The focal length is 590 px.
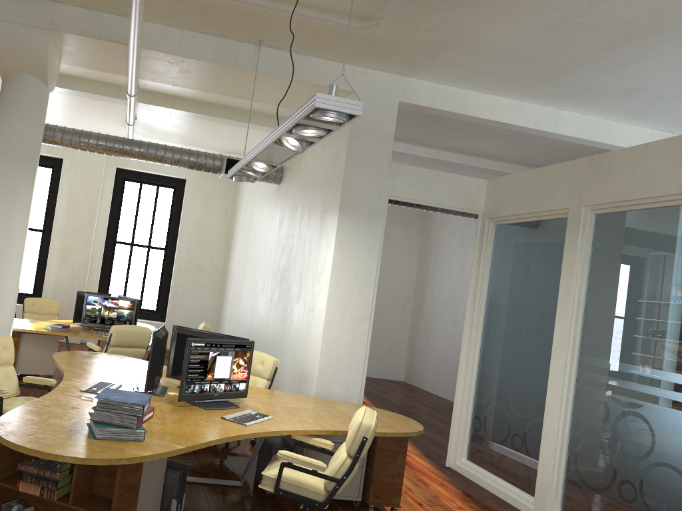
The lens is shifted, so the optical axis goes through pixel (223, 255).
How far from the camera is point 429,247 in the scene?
45.6 ft

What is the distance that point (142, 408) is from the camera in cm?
362

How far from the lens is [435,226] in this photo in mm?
13744

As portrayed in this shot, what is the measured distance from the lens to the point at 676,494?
14.1 ft

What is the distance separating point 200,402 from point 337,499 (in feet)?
5.21

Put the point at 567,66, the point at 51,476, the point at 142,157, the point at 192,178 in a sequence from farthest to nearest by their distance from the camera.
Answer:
the point at 192,178 > the point at 142,157 > the point at 567,66 > the point at 51,476

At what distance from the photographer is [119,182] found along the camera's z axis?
13315mm

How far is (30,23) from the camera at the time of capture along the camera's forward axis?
6.17 meters

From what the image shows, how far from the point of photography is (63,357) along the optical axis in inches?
246

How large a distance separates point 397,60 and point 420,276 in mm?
8569

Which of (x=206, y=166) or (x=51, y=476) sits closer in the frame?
(x=51, y=476)

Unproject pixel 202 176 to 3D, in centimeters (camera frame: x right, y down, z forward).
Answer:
(-46, -180, 1344)

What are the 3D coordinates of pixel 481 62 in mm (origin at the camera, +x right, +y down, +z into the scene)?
(2718, -2030, 6217)

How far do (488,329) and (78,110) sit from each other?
765 centimetres

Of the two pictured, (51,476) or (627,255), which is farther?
(627,255)

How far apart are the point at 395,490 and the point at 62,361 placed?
3373 millimetres

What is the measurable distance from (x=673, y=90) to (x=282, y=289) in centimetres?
505

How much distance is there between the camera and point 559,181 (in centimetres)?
584

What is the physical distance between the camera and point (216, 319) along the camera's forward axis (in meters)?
13.4

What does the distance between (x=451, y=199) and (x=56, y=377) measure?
194 inches

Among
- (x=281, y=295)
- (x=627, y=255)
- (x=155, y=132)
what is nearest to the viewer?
(x=627, y=255)

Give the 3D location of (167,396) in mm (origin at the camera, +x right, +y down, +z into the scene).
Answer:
(-471, 1202, 5016)

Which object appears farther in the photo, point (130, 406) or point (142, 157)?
point (142, 157)
